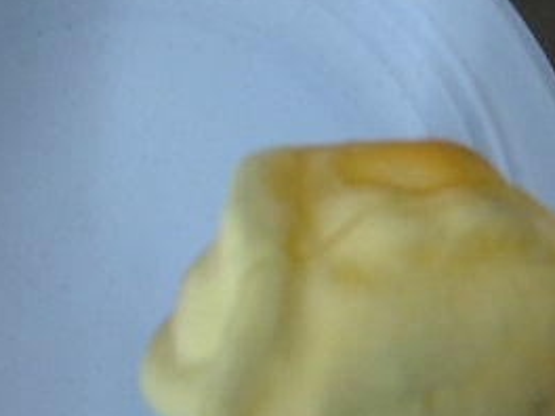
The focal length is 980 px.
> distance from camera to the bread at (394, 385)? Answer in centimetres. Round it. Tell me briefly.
The estimated depth of the bread at (394, 385) from the camera is 12 centimetres.
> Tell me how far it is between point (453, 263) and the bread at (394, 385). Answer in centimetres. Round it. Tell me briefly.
Between point (453, 263) and the bread at (394, 385), the distance is 2 centimetres.
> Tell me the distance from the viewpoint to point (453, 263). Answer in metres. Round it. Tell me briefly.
The camera sees point (453, 263) at a depth of 0.13 metres.
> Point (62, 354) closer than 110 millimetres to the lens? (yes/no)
no
